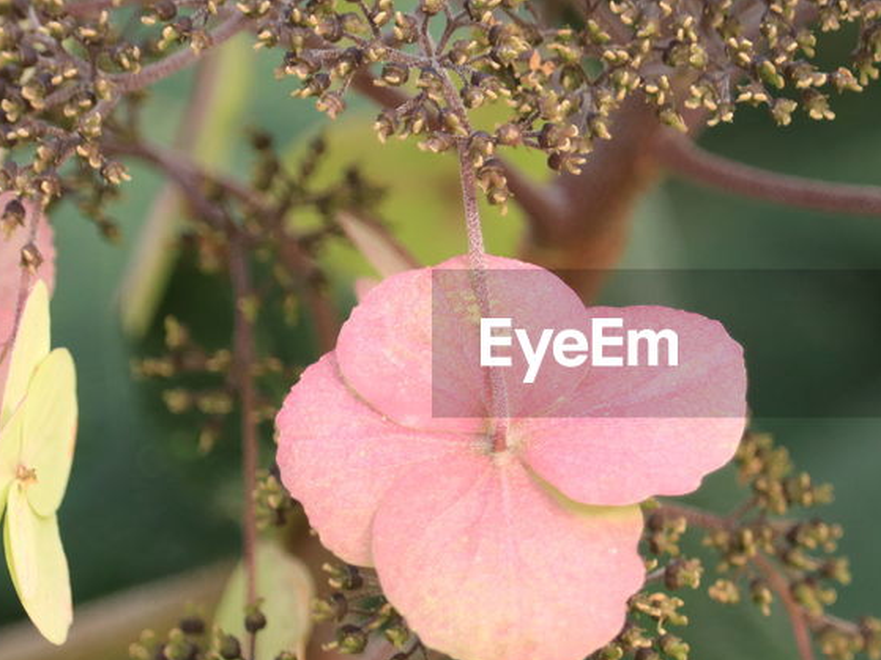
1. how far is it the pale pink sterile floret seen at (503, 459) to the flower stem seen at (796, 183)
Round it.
About 6 cm, straight-line.
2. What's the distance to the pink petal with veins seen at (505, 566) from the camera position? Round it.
The pink petal with veins seen at (505, 566) sits about 17 cm away.
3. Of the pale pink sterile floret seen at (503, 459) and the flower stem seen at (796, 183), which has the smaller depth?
That's the pale pink sterile floret.
